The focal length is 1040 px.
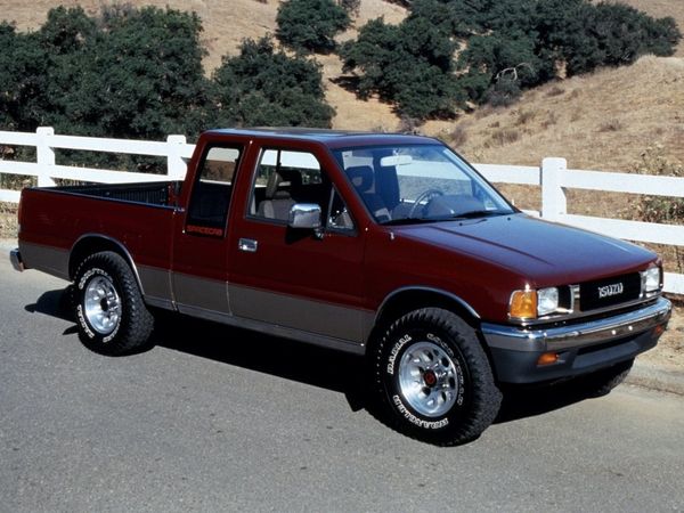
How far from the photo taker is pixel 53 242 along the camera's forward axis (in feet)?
27.5

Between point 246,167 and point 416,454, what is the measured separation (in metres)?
2.38

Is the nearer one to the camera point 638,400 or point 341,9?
point 638,400

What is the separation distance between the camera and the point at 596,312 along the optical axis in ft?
19.5

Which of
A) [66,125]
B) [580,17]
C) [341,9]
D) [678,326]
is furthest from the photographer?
[341,9]

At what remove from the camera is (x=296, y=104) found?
141 feet

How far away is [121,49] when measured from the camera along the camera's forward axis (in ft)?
114

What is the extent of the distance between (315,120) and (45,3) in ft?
75.6

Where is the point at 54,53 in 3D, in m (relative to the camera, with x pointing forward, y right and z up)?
(36.91, -10.22, 7.23)

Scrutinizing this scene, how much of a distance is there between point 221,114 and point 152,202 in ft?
91.1

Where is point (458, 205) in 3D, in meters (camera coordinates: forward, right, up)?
(6.92, 0.78, 0.34)

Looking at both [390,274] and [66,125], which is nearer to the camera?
[390,274]

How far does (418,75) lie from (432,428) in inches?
1801

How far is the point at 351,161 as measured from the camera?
6.79m

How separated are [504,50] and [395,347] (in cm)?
5101

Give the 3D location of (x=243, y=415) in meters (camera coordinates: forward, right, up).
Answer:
(6.56, -0.62, -1.00)

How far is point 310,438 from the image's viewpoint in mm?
6137

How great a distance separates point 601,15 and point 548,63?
3.75 m

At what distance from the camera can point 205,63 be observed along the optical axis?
52875 mm

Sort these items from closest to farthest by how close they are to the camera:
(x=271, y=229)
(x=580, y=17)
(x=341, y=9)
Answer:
(x=271, y=229) → (x=580, y=17) → (x=341, y=9)

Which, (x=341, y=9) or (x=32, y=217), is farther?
(x=341, y=9)

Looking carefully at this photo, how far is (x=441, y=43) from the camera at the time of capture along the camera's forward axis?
5256cm

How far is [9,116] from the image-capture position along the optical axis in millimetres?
32688
